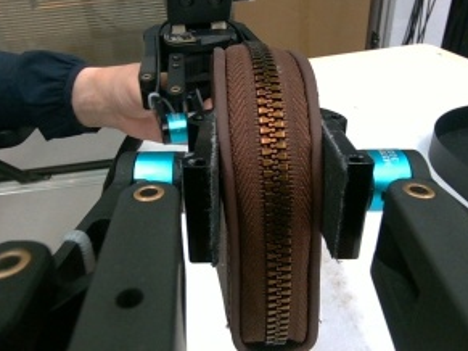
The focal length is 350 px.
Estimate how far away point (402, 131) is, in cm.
39.7
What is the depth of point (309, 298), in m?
0.107
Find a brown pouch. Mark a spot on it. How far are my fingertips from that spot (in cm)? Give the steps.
Where the fingertips would meet: at (263, 177), depth ≈ 11.2 cm
Brown pouch: at (266, 100), depth ≈ 9.4 cm
Ahead = object depth - fingertip depth = 9.4 - 11.2 = -1.8 cm
Right of the fingertips ≈ -0.1 cm
Down from the fingertips ≈ -2.2 cm
Straight-line distance = √(ahead² + right² + down²) = √((-1.8)² + (-0.1)² + (-2.2)²) = 2.8 cm
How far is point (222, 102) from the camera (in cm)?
9.7
